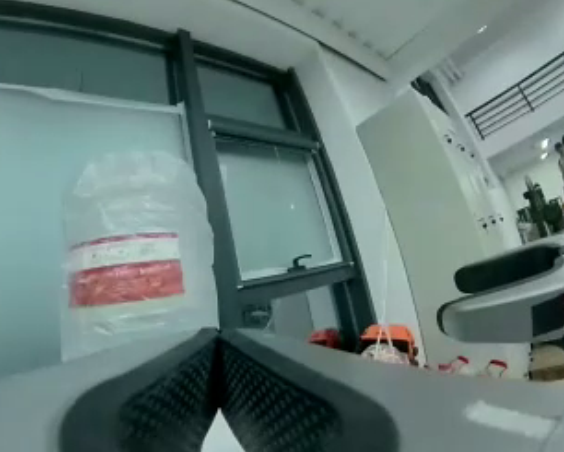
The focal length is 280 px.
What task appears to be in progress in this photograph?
The task is unclear, although the gripper is positioned near a plastic-wrapped item with a red and white band.

Depth estimate for pixel [367, 192], please. [meters]
1.65 metres

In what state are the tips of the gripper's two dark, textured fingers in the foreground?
Closed or nearly closed together

Which is nearer to us in this shot, pixel [441, 98] or the spot at [128, 253]?
the spot at [128, 253]

What distance separates pixel [290, 96] from the camera (meters)?
2.03 metres

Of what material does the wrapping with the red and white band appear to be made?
Clear plastic

